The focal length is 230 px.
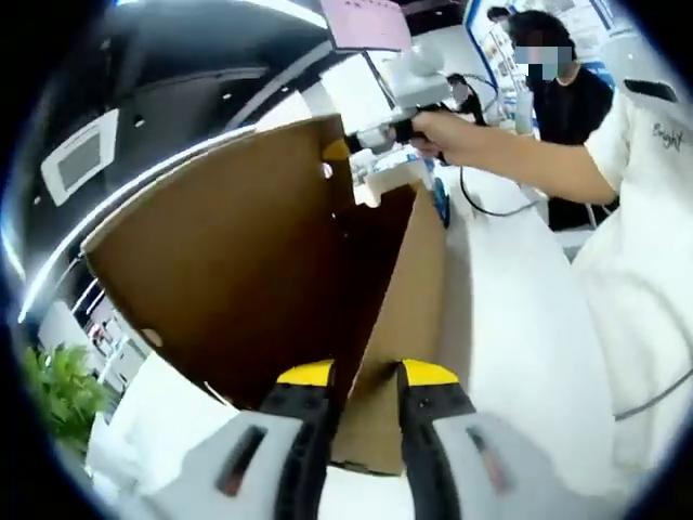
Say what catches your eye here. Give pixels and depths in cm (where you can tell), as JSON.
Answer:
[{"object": "broad flat lid", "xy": [227, 260]}, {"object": "box", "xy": [401, 314]}, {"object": "smooth white counter", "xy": [520, 325], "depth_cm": 16.8}]

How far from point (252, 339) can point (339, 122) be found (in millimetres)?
255

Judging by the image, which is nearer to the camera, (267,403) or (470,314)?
(267,403)

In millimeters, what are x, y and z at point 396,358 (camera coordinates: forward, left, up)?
(125, -20, -56)

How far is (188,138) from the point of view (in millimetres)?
2648

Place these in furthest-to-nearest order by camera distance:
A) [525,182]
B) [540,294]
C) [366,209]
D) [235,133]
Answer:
[235,133]
[366,209]
[525,182]
[540,294]

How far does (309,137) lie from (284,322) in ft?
0.686

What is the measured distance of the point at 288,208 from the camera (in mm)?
225

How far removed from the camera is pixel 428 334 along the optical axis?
0.174 meters

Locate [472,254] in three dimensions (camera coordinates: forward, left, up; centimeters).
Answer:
(27.8, -14.6, 1.2)

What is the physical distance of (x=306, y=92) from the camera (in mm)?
3673

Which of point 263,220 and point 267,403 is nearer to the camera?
point 267,403

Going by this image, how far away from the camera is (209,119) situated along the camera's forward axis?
268.0 centimetres

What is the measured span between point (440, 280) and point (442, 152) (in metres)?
0.156

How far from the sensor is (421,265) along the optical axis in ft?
0.644

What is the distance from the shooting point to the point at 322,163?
0.894ft

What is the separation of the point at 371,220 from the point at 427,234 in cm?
11.8

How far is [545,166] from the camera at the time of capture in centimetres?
18.1
